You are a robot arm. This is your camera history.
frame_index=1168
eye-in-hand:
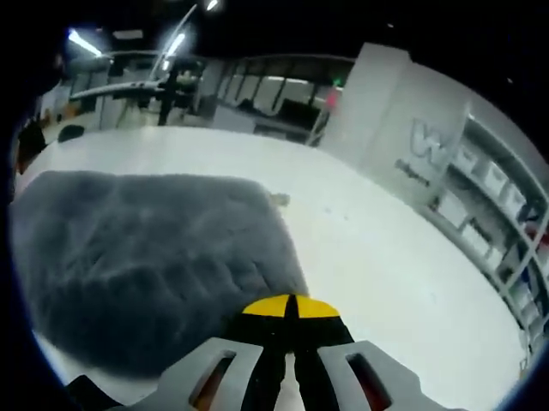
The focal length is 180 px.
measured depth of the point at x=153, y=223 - 0.11 m
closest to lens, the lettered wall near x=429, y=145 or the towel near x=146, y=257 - the towel
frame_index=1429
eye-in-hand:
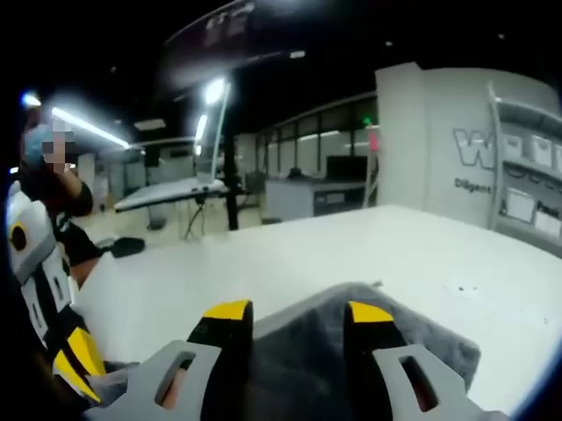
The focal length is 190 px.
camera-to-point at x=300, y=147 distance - 4.48 m
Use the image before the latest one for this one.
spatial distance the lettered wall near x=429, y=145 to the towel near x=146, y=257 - 2.63 m
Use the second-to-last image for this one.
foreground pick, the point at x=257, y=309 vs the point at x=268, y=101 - the point at x=257, y=309
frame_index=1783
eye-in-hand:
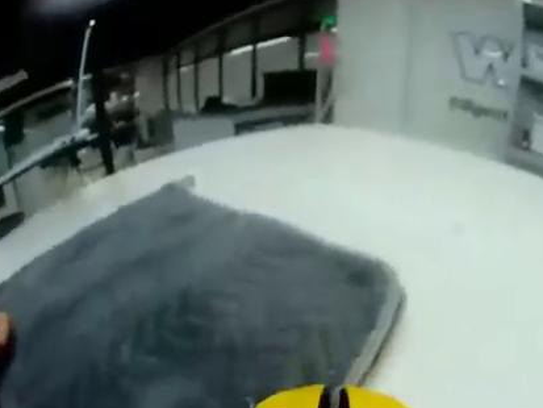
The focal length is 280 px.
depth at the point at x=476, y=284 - 0.17 m
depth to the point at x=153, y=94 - 4.54 m
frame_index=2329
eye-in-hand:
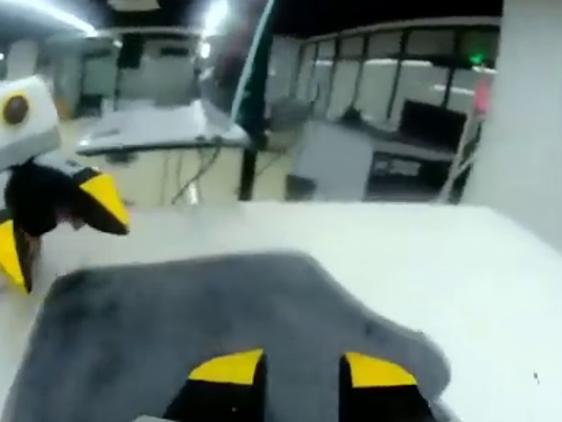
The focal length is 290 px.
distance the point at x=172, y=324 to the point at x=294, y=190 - 2.15 m
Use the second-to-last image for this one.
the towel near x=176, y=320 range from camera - 0.16 m
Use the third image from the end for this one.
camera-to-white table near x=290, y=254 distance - 0.35 m
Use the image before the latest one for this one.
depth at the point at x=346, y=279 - 0.17 m
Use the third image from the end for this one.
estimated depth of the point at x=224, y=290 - 0.23 m
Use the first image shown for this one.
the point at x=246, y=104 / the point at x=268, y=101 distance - 1.88 m
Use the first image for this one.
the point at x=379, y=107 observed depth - 1.85 m
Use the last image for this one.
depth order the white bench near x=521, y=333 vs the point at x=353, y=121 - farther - the point at x=353, y=121
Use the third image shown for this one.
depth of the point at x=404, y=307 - 0.16 m
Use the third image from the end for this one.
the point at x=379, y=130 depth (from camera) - 2.18 m
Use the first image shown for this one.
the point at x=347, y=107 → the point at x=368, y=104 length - 0.30 m
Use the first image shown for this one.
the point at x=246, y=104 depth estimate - 2.19 m
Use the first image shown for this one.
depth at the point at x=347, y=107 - 2.08 m
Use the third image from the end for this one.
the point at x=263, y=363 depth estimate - 0.11 m
